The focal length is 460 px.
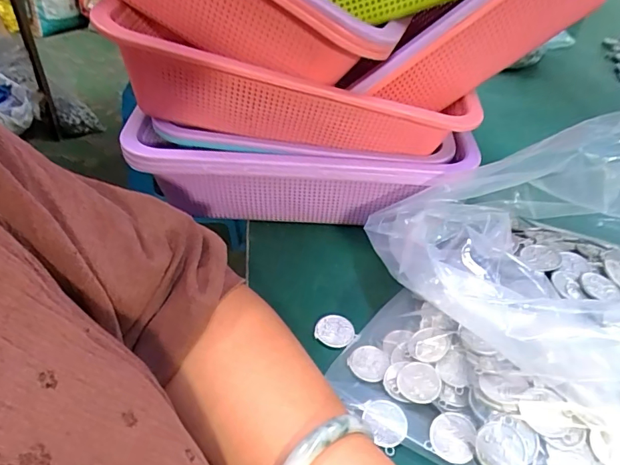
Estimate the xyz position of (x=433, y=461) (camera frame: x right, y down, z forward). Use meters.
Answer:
(0.076, 0.141, 0.278)

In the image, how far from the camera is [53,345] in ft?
0.555

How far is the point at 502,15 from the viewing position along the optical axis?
32.7 centimetres

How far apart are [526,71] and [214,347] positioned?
801 millimetres

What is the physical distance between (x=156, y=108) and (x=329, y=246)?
0.615ft

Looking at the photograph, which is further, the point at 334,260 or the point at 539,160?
the point at 334,260

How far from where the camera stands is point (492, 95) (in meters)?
0.719

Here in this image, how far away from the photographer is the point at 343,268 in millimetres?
399

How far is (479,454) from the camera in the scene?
27.1 cm

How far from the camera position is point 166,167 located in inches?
14.21

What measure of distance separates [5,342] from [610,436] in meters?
0.304

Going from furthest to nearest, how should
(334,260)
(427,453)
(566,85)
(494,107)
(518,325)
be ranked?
(566,85)
(494,107)
(334,260)
(427,453)
(518,325)

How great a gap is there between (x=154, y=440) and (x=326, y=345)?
0.175m

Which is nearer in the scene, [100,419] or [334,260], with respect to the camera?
[100,419]

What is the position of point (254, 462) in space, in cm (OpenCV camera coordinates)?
(-2.7, 11.5, 23.0)

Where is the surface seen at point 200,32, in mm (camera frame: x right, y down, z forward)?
(-75, -138, 317)

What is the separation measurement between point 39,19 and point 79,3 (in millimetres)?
216

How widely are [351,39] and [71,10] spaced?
8.595 ft

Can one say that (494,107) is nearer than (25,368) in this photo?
No

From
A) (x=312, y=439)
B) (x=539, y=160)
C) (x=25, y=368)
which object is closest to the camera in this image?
(x=25, y=368)

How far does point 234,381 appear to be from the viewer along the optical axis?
0.818 feet

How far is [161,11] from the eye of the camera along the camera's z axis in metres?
0.320

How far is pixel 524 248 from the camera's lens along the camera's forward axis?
1.146ft
